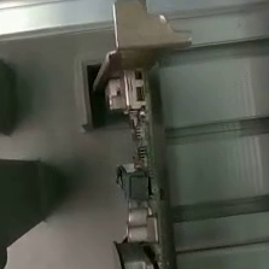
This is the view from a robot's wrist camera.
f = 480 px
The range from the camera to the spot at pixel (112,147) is 24.0 cm.
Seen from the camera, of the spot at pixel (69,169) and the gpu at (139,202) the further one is the spot at pixel (69,169).
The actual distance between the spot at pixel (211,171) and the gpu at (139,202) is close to 8.4 cm.
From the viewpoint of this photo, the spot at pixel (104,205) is 23.9 cm away.
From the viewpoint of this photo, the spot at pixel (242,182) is 24.3 cm away.
